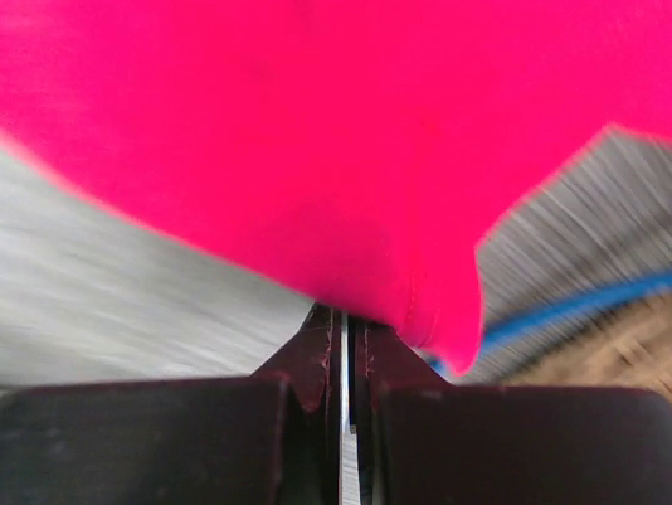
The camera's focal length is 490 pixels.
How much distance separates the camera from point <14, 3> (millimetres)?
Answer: 92 millimetres
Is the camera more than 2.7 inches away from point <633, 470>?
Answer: Nope
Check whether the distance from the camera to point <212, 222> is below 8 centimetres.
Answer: Nope
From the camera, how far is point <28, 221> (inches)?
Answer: 4.7 inches
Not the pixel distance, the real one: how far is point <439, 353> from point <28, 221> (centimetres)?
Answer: 12.6 centimetres
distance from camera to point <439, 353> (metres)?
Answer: 0.168 metres
